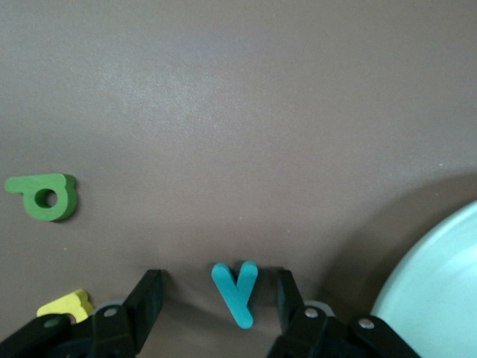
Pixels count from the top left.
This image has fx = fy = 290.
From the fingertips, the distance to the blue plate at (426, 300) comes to 11 cm.
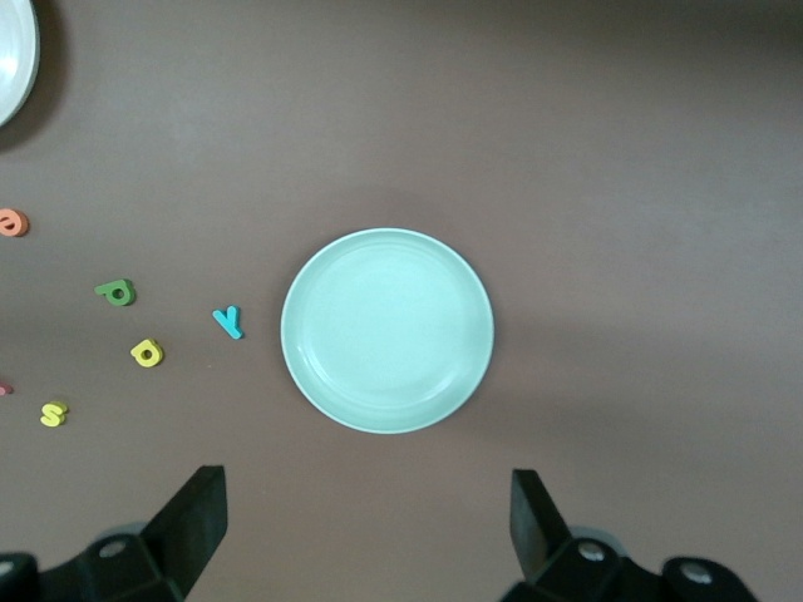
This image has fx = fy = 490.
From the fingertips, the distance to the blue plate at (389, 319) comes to 31 cm.
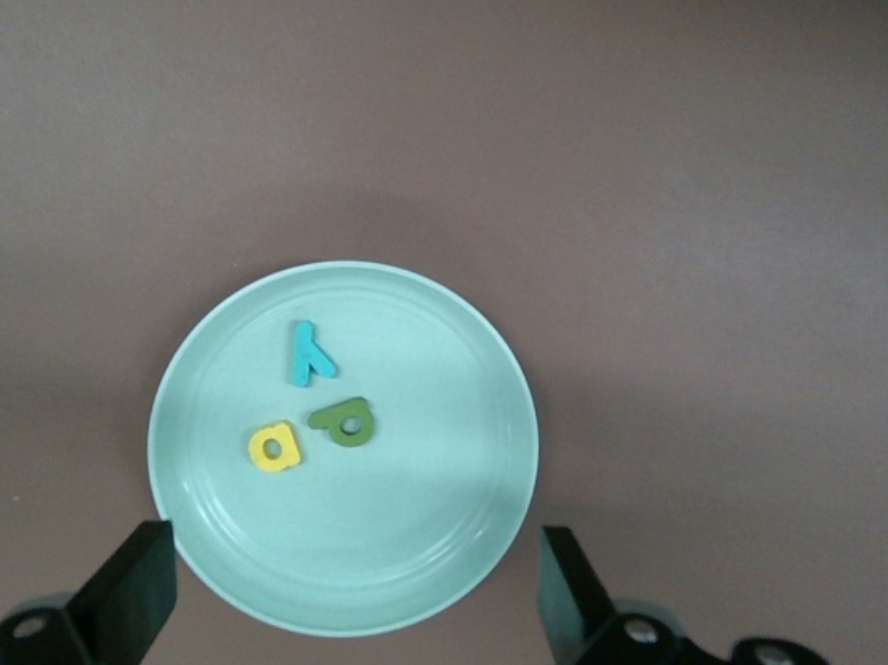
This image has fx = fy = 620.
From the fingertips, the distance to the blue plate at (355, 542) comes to 19 cm.
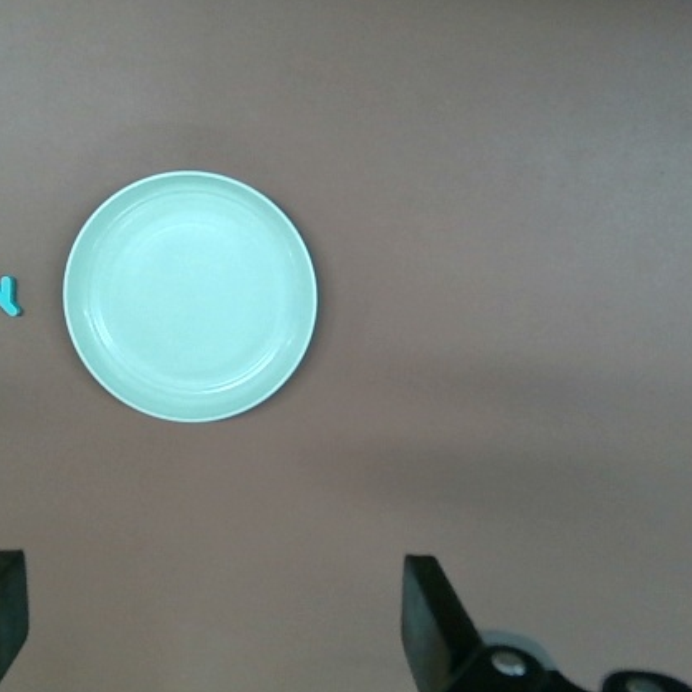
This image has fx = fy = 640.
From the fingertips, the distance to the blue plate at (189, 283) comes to 37 cm.
